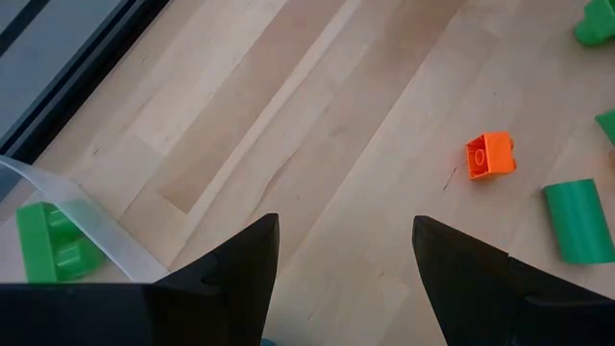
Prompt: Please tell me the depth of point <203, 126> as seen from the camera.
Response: I'd estimate 28.1 centimeters.

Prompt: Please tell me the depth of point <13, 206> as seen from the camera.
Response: I'd estimate 27.3 centimeters.

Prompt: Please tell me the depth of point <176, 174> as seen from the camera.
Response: I'd estimate 27.4 centimeters.

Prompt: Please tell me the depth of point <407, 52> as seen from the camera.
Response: I'd estimate 28.5 centimeters.

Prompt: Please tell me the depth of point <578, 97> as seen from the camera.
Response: I'd estimate 27.1 centimeters.

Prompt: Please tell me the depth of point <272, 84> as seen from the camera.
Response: I'd estimate 28.6 centimeters.

